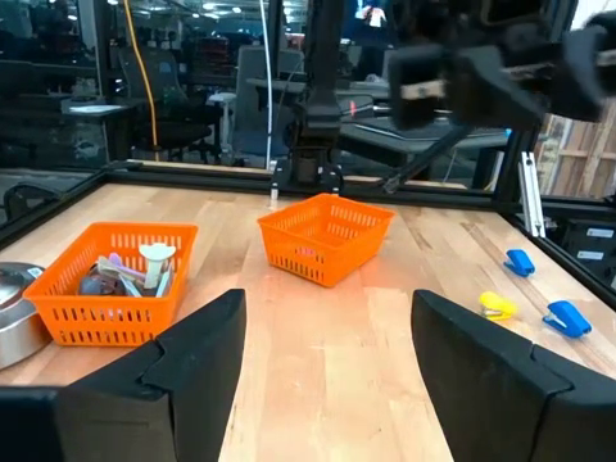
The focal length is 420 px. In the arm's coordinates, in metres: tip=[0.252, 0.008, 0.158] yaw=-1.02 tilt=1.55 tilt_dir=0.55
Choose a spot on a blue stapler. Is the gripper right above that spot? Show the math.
Blue stapler: at (565, 320)
Spot straight below the gripper: below the image
Gap right in the image ≈ 0.282 m
Gap up in the image ≈ 0.264 m
Image right, in the arm's axes = (cos(yaw), sin(yaw)) = (cos(-1.02), sin(-1.02)) = (0.523, -0.852)
Image up, in the arm's axes = (-sin(yaw), cos(yaw)) = (0.852, 0.523)
Move = gap right · image right + gap up · image up = 0.282 · (0.523, -0.852) + 0.264 · (0.852, 0.523) = (0.372, -0.102) m
Target = tip + move = (0.252, 0.008) + (0.372, -0.102) = (0.624, -0.094) m
Distance to move = √(0.372² + (-0.102)²) = 0.386 m
Lined up (within 0.02 m)? 0.386 ≥ 0.02, so no
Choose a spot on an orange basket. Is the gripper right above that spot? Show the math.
Orange basket: at (95, 321)
Spot straight below the gripper: below the image
Gap right in the image ≈ -0.155 m
Gap up in the image ≈ 0.188 m
Image right, in the arm's axes = (cos(yaw), sin(yaw)) = (cos(-1.02), sin(-1.02)) = (0.523, -0.852)
Image up, in the arm's axes = (-sin(yaw), cos(yaw)) = (0.852, 0.523)
Move = gap right · image right + gap up · image up = -0.155 · (0.523, -0.852) + 0.188 · (0.852, 0.523) = (0.079, 0.230) m
Target = tip + move = (0.252, 0.008) + (0.079, 0.230) = (0.331, 0.238) m
Distance to move = √(0.079² + 0.230²) = 0.243 m
Lined up (within 0.02 m)? 0.243 ≥ 0.02, so no
